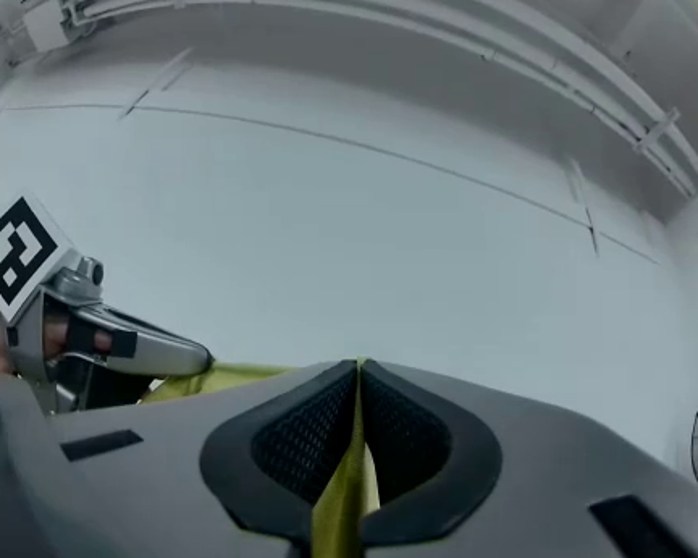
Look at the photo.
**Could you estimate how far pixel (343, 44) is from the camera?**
113.1 cm

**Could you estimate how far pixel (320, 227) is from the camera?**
73.6 cm

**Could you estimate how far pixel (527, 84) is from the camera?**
116.0 cm

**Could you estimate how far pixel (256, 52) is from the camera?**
103.5 cm

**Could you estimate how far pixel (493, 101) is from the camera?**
114.4 cm

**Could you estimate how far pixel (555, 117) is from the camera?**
121.8 cm

